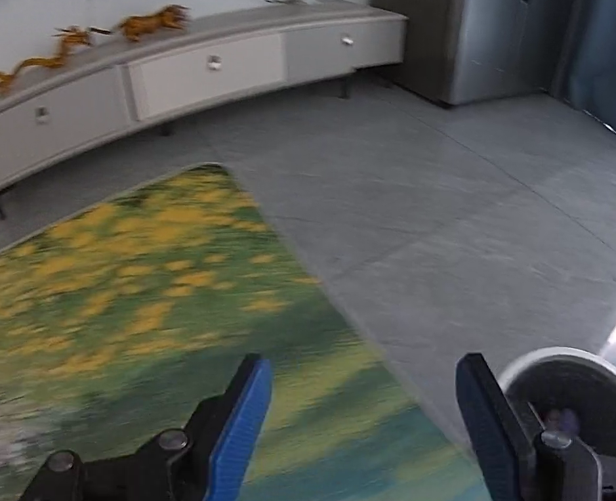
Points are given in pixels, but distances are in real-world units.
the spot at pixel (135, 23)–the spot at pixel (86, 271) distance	127.6 centimetres.
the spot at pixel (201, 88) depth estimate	134.3 centimetres.
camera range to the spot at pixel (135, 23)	118.9 centimetres.
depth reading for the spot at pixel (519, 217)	107.2 centimetres.
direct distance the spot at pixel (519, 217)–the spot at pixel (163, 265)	106.2 centimetres.
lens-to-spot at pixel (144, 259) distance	32.5 centimetres.
